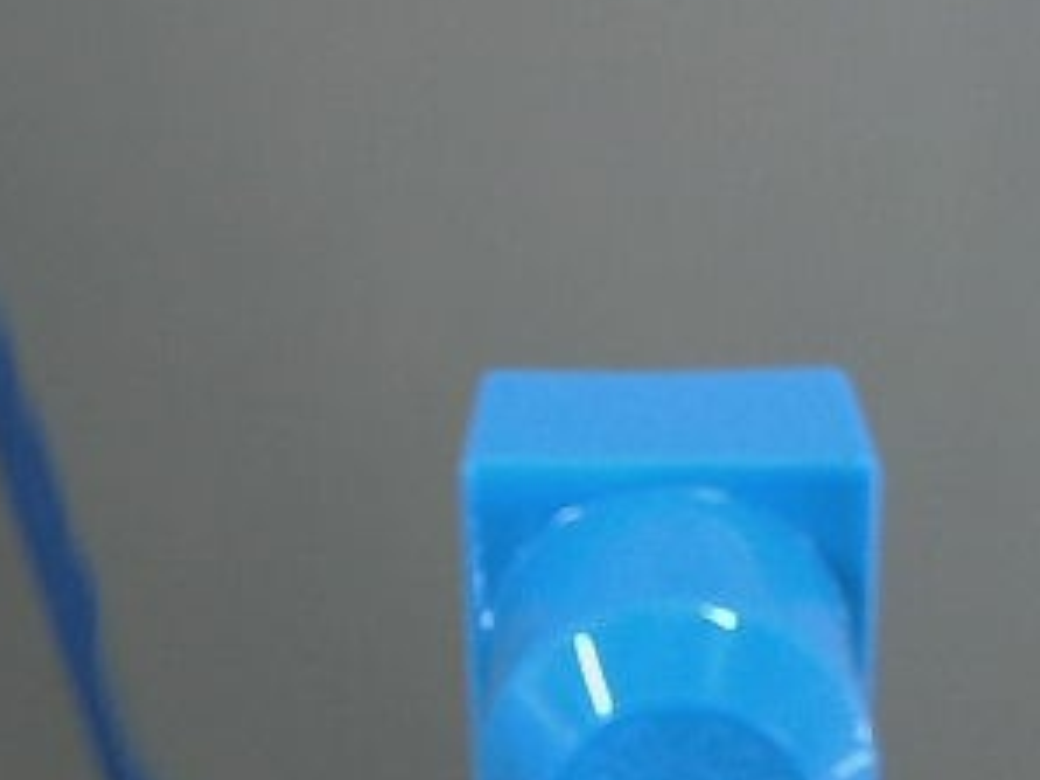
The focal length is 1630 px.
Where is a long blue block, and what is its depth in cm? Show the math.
Pixel: (670, 529)
Edges: (474, 715), (866, 715)
Span in the image = 866 − 474 = 392 px
Actual span ≈ 3.1 cm
Distance from the camera = focal length × actual span / span in the image = 1630 × 3.1 / 392 = 12.9 cm
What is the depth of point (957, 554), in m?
0.314
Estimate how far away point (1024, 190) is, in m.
0.317
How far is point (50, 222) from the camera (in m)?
0.297
